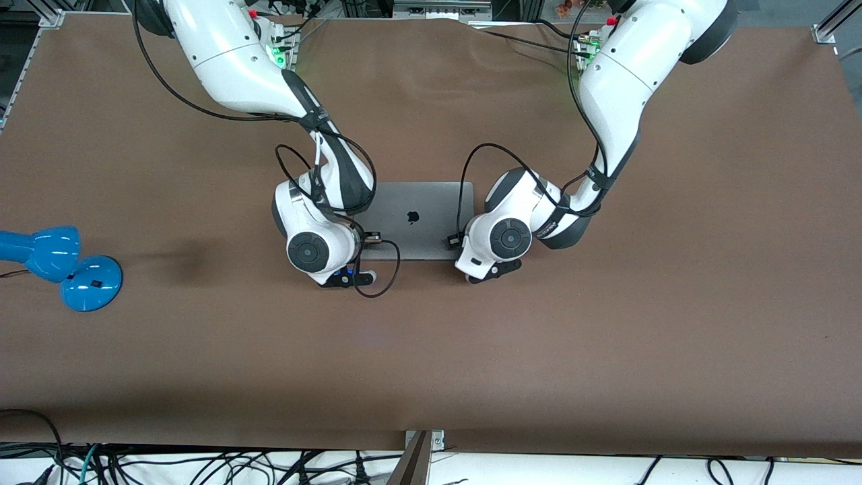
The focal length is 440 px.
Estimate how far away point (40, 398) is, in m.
0.994
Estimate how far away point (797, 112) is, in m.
1.235
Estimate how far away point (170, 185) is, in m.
1.157
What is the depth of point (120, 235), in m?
1.113
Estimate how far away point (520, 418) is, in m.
0.977
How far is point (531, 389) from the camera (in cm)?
99.4
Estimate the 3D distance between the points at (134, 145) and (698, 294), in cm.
151.0
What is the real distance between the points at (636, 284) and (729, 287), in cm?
22.8
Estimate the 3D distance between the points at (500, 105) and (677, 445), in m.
0.942
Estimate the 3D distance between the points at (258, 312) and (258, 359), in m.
0.110
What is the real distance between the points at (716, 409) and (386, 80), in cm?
116.2
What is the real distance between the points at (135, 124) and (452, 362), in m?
1.077
